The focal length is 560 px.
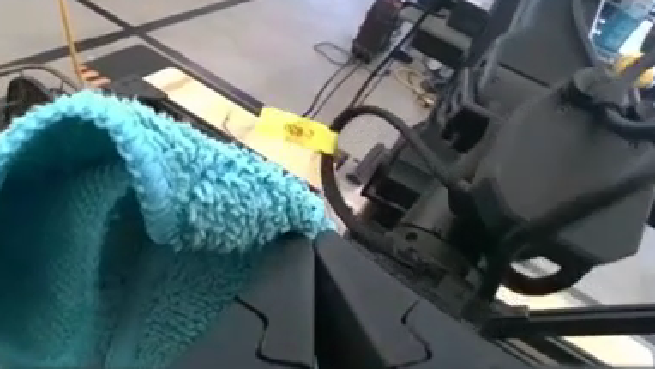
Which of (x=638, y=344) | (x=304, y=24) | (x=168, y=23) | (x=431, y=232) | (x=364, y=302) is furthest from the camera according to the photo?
(x=304, y=24)

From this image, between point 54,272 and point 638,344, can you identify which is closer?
point 54,272

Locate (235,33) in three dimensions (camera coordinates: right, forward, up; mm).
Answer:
(-528, 3104, 864)

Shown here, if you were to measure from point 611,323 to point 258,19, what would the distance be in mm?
3142

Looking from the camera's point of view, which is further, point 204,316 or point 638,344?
point 638,344

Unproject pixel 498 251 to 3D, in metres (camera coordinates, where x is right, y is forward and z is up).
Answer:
(0.073, 0.253, -0.029)

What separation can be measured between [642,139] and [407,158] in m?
0.33

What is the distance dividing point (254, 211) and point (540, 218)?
150 mm

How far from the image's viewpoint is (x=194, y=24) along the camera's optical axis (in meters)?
2.99

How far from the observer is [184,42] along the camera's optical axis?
277.9cm

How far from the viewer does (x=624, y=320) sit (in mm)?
558

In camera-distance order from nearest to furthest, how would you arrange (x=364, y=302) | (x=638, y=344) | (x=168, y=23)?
(x=364, y=302) < (x=638, y=344) < (x=168, y=23)

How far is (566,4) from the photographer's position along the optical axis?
0.36 m

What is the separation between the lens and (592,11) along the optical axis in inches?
14.37

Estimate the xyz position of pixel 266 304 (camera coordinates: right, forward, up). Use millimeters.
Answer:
(-8, 73, -16)

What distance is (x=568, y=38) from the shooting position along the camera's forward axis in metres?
0.35

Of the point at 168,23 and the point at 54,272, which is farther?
the point at 168,23

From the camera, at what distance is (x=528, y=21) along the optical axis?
1.144 ft

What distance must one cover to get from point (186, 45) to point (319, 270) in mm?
2853

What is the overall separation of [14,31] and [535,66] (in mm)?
2471

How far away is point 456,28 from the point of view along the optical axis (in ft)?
2.96

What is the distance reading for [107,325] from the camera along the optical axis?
0.12 meters

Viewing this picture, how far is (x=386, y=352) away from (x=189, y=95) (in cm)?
73.9
